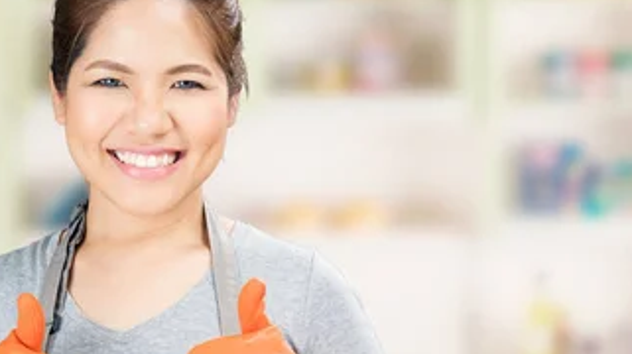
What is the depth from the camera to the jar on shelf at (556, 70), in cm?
399.4
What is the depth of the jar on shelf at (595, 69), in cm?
400.8
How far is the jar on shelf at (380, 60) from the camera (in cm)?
398.0
